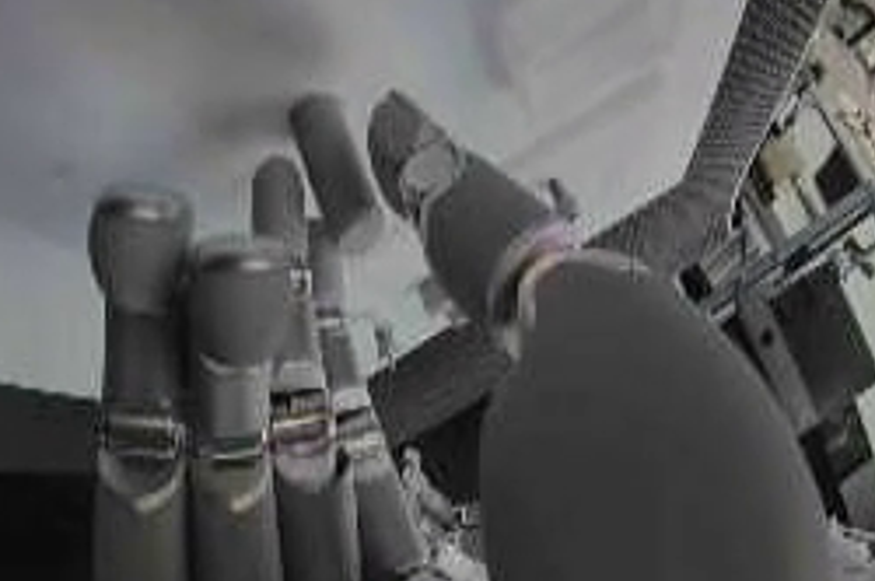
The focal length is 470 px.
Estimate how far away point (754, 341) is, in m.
1.12
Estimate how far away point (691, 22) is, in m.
0.18
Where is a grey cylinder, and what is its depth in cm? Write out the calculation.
Position in the image: (337, 176)
Edge pixels: (309, 95), (364, 249)
Size in the image = sqrt((364 - 309)**2 + (249 - 95)**2) = 164 px
Real size ~ 4.2 cm
Depth = focal length * real size / size in the image = 470 * 4.2 / 164 = 12.0 cm
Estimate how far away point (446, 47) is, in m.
0.15
